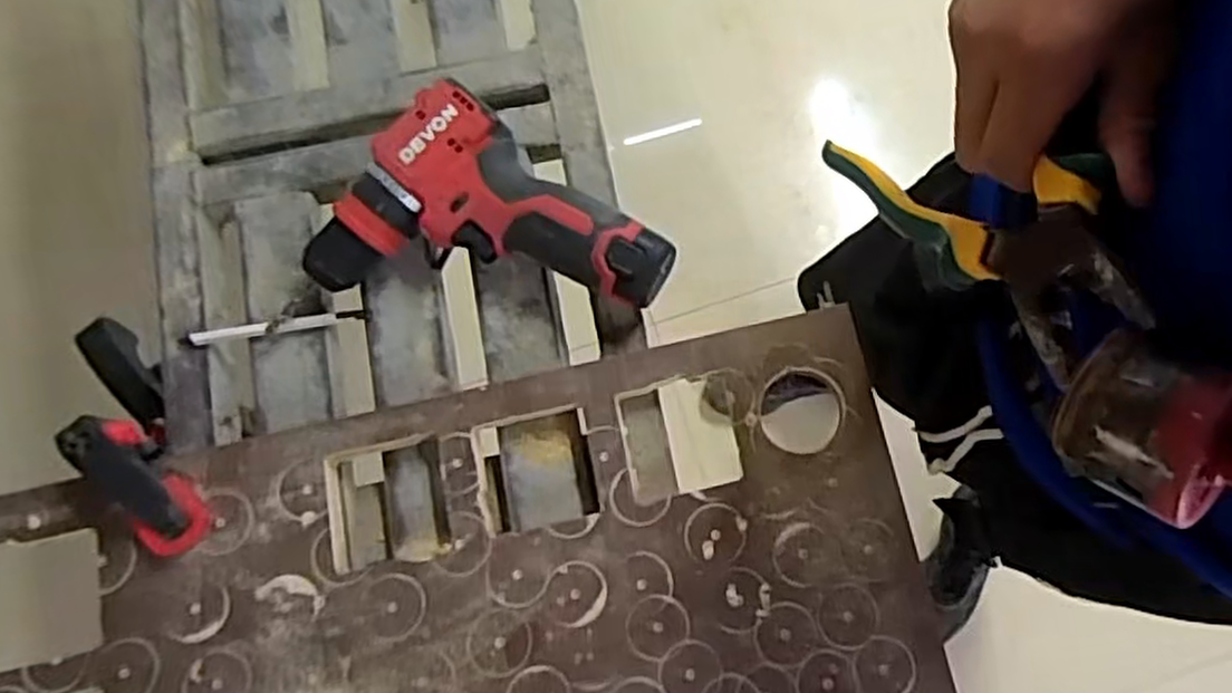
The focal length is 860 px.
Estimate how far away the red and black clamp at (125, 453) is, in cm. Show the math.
Endpoints: (80, 330), (172, 558)
Actual span ≈ 15.5 cm
Apparent span = sqrt((172 - 80)^2 + (558 - 330)^2) = 246 px
Distance = focal length * actual span / apparent span = 860 * 15.5 / 246 = 54.2 cm
